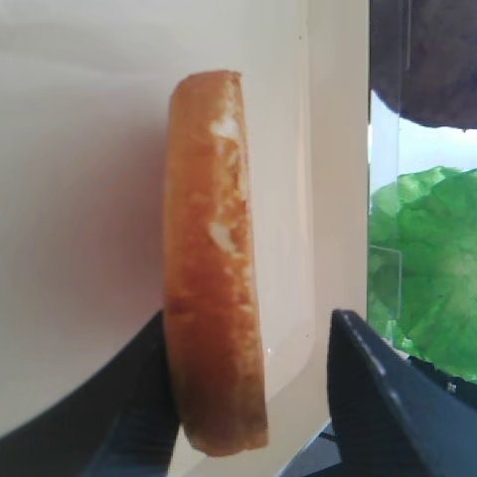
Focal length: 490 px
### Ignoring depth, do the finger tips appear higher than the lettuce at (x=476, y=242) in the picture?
No.

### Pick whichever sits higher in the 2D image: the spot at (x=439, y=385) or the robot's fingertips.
In the 2D image, the robot's fingertips appear higher than the spot at (x=439, y=385).

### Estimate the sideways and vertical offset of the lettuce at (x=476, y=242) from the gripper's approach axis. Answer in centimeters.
Move the gripper 10.9 cm right and 3.0 cm down.

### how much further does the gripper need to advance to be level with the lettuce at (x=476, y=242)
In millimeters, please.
Roughly 117 mm.

